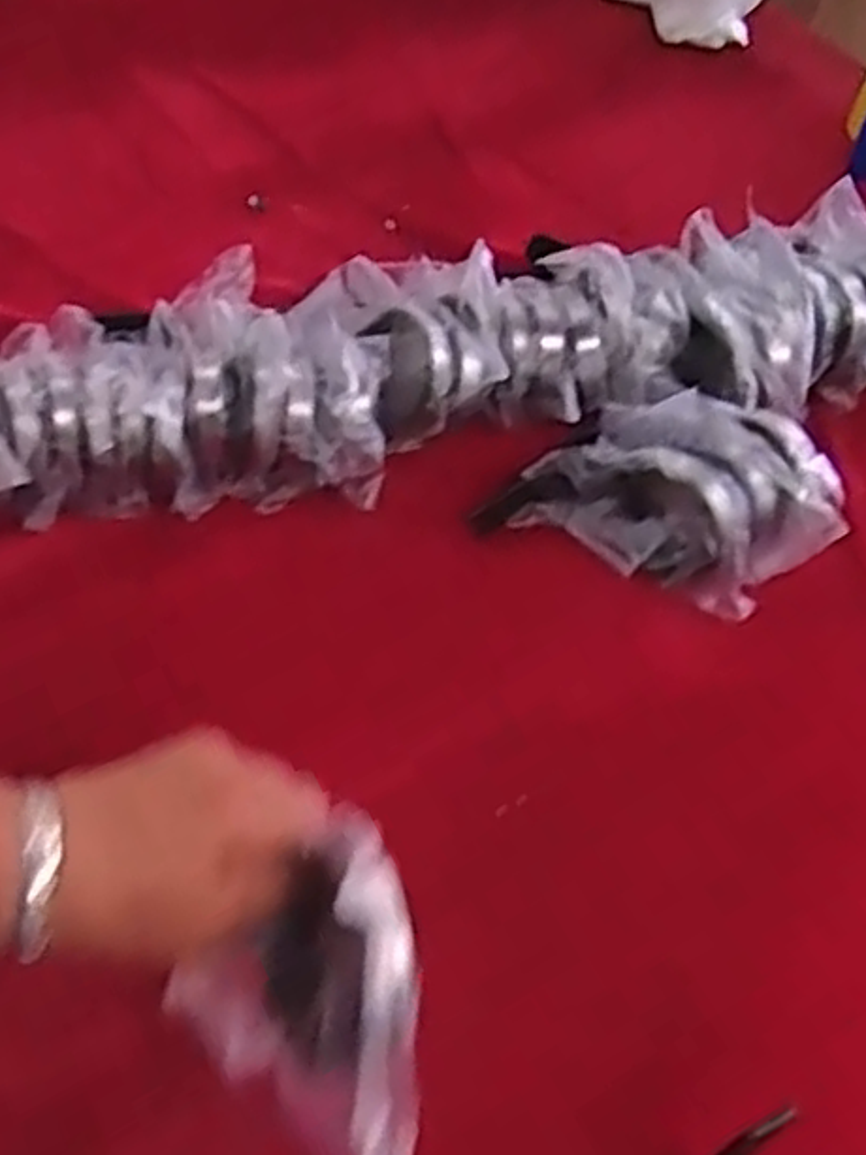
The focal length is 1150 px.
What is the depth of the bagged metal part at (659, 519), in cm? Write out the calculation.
Edges: (472, 519), (846, 531)
True size ≈ 20.3 cm
Size in pixels = √((846 − 472)² + (531 − 519)²) = 374 px
Distance from the camera = focal length × true size ÷ size in pixels = 1150 × 20.3 ÷ 374 = 62.4 cm
